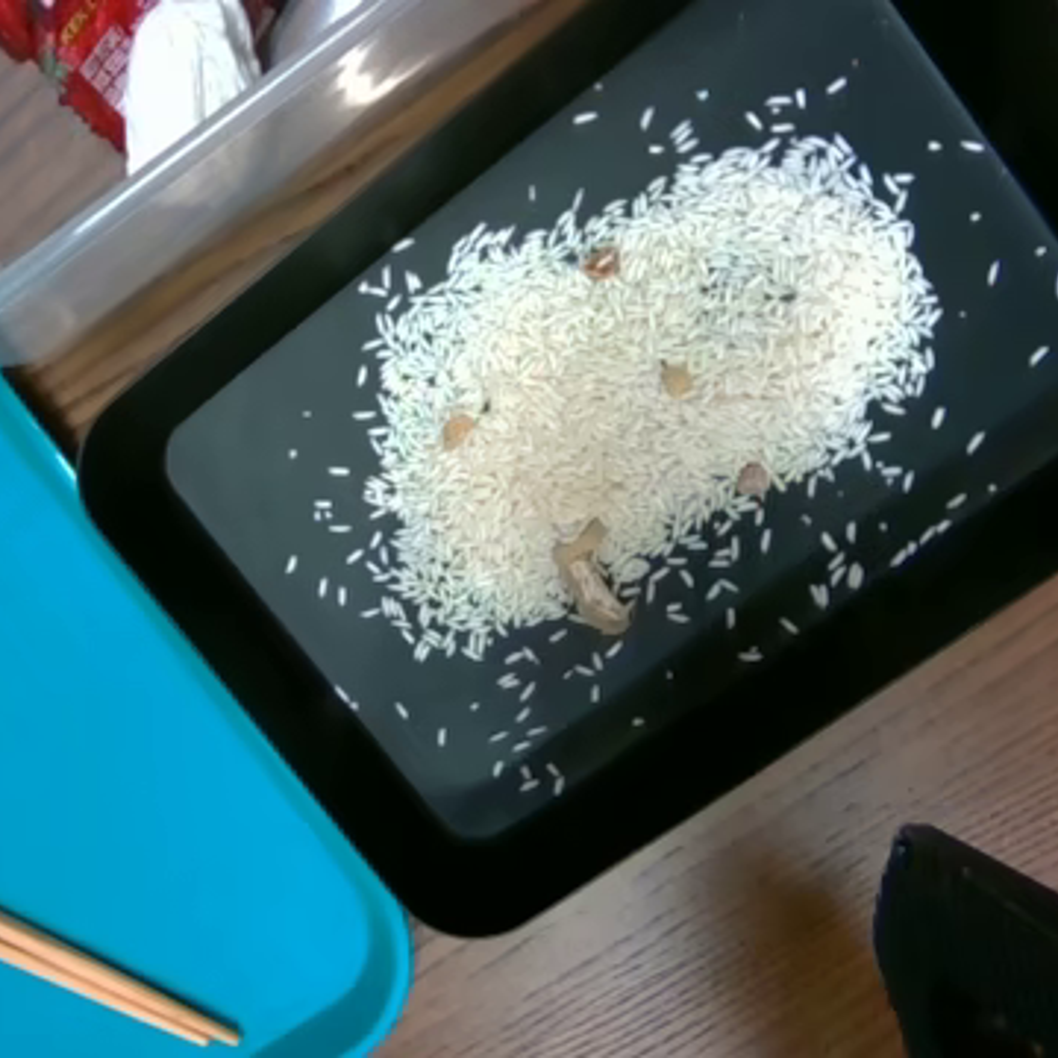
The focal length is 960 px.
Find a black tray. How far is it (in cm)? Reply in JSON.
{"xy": [480, 850], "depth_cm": 30.9}
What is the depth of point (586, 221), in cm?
27.9
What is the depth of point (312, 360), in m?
0.29
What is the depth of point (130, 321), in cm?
29.8
